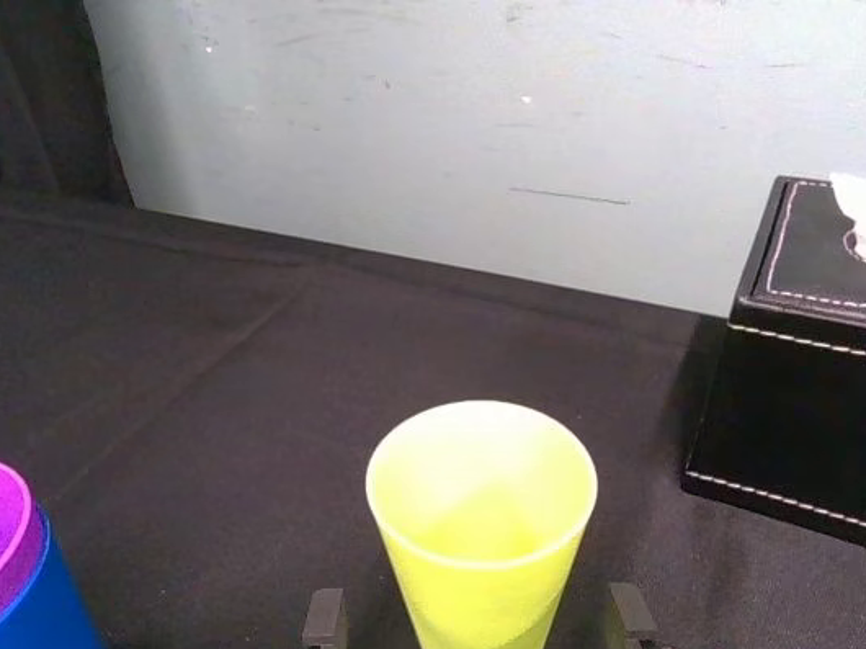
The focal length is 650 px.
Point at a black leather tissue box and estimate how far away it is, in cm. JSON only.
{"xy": [825, 429], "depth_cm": 22.9}
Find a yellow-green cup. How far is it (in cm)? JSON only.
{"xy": [481, 486], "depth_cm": 21.3}
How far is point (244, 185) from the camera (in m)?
0.85
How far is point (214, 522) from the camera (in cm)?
27.8
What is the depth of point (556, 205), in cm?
65.8
